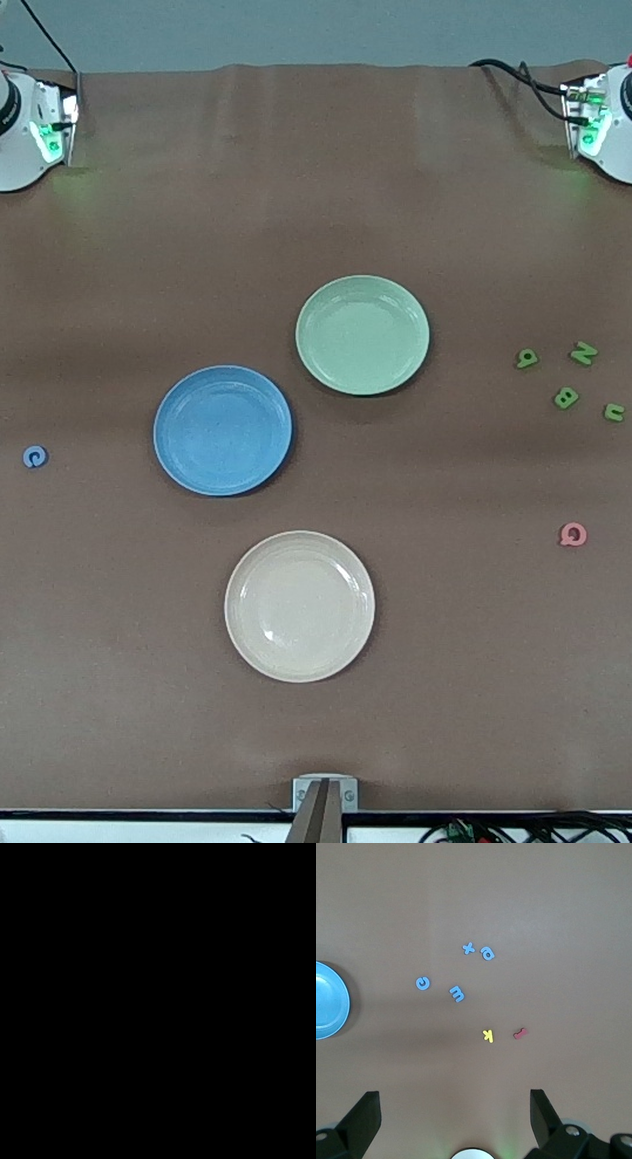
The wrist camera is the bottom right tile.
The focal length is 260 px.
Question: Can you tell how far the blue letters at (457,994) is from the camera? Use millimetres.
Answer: Maybe 633 millimetres.

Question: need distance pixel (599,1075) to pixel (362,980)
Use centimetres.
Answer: 66.2 centimetres or so.

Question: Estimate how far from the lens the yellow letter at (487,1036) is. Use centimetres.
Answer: Looks like 65.0 centimetres.

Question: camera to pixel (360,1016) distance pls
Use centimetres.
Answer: It's 64.9 centimetres away.

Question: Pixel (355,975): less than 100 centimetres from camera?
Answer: Yes

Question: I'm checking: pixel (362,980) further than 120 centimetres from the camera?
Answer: No

